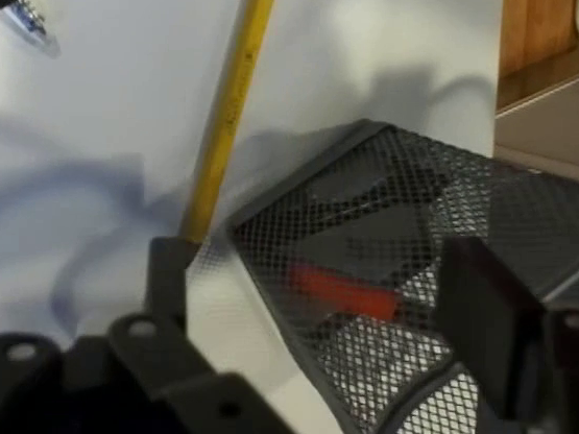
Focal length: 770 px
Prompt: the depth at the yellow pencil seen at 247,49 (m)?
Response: 0.24 metres.

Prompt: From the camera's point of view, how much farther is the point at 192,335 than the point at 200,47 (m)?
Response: 0.04 metres.

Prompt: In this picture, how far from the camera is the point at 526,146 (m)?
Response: 1.07 metres.

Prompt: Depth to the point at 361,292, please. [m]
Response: 0.21 metres.

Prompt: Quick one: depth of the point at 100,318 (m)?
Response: 0.26 metres.

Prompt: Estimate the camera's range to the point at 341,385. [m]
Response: 0.21 metres.

